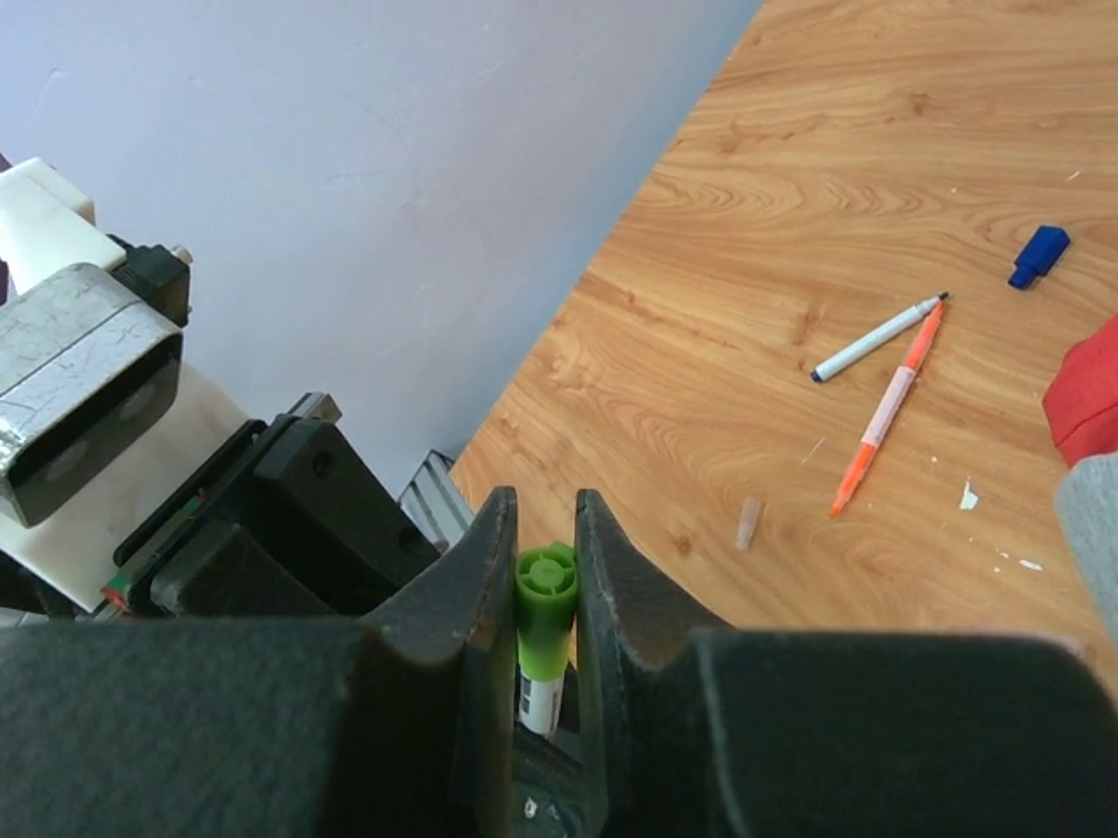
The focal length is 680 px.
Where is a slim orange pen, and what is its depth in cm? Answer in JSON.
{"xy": [888, 409], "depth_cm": 37.3}
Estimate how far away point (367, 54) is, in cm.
63.3
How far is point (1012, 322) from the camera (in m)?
0.351
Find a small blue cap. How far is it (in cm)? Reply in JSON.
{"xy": [1040, 254], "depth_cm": 34.6}
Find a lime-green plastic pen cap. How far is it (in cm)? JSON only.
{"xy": [545, 585], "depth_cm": 12.2}
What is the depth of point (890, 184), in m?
0.460
